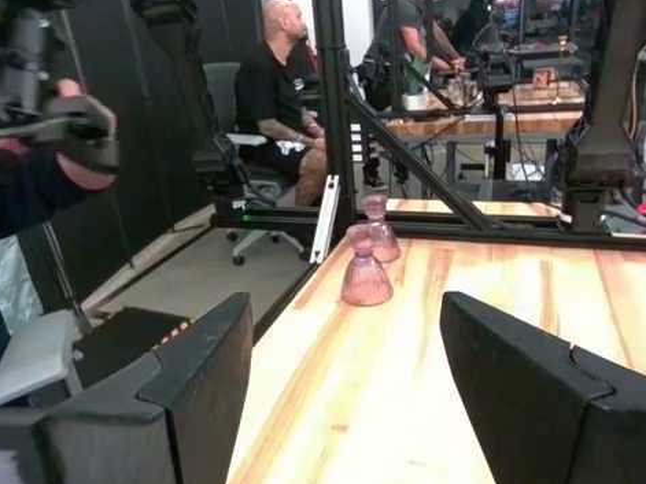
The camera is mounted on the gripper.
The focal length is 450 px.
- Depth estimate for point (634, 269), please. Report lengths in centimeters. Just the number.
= 56.6
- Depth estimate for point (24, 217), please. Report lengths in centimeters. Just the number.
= 62.7
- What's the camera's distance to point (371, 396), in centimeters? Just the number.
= 41.3
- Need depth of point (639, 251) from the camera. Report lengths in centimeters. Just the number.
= 60.4
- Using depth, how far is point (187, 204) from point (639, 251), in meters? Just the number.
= 3.087
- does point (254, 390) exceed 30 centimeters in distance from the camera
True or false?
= true
